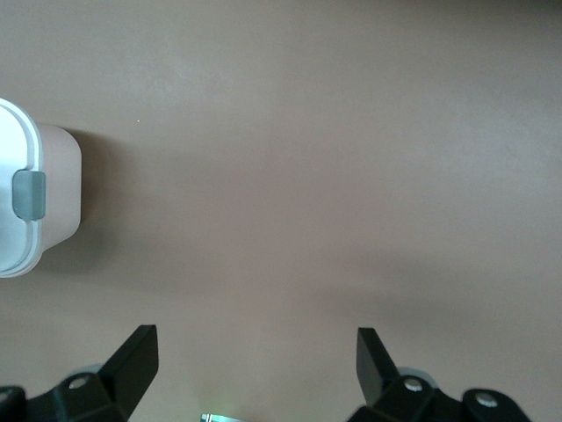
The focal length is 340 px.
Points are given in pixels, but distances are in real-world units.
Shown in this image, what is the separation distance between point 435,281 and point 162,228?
49.8cm

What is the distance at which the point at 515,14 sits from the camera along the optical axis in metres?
0.528

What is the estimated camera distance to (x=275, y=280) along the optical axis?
2.018 ft

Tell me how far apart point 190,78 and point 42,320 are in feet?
1.746

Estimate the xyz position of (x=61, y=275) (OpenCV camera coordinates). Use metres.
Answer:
(-0.413, 0.117, 0.625)

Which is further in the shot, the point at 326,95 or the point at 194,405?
the point at 194,405

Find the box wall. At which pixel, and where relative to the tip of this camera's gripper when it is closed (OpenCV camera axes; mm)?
(61, 176), offset (-326, -115, 349)

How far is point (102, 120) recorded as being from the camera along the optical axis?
57.4cm

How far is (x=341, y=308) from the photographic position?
2.035ft

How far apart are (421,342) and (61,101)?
76.8cm

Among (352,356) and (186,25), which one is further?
(352,356)

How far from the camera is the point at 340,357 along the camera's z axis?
0.637 m

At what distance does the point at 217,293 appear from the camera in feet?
2.042

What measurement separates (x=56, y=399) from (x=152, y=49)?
1.877 ft

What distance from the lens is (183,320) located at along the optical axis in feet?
2.080

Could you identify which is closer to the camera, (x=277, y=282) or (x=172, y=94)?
(x=172, y=94)

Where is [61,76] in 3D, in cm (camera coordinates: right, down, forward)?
(-37.2, -22.8, 56.3)

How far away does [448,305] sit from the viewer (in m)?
0.613
